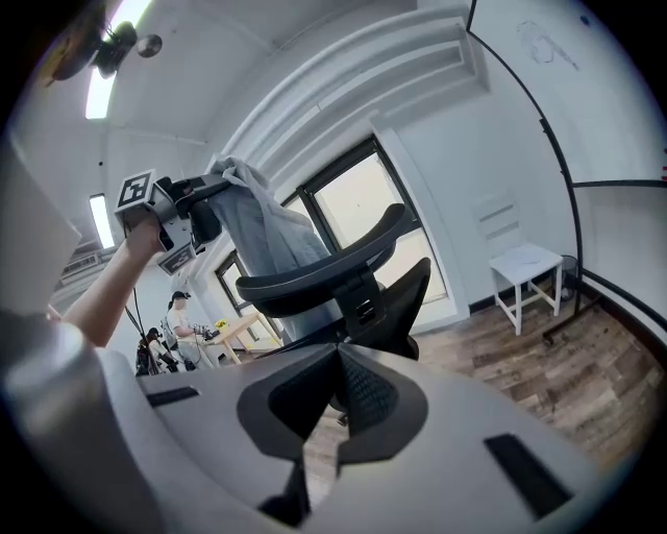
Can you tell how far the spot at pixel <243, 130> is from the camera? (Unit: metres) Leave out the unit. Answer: 0.762
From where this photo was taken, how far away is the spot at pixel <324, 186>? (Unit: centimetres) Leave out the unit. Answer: 151.2
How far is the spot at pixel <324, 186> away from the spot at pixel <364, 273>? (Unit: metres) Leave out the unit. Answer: 1.558
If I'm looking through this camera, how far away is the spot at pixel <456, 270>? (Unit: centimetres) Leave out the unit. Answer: 102.1
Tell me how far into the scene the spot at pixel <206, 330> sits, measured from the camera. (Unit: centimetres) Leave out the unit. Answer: 175.8
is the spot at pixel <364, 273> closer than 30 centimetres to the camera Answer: Yes.
